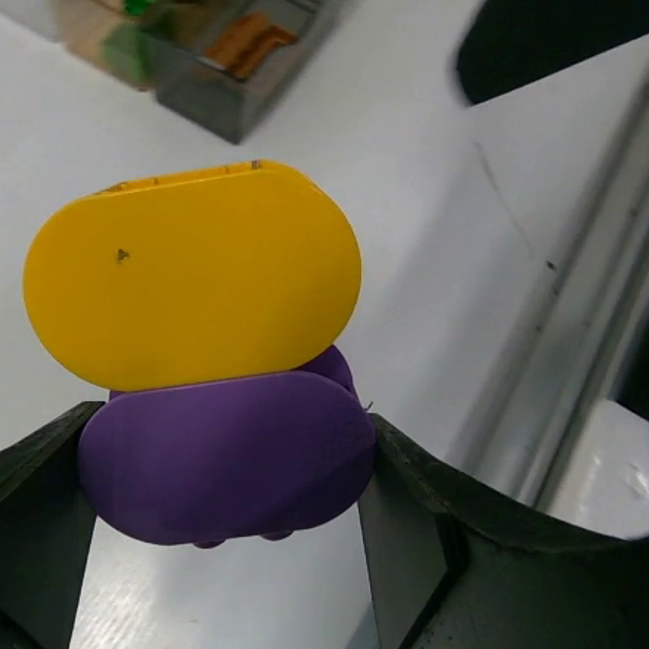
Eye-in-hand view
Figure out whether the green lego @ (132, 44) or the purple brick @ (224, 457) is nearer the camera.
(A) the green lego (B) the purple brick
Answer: B
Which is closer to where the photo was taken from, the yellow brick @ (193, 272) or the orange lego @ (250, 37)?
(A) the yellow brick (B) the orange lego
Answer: A
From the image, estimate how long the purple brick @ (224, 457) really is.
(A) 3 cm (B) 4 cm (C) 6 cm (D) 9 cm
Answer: C
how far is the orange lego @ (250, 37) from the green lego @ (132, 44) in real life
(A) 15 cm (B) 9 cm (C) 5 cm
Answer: B
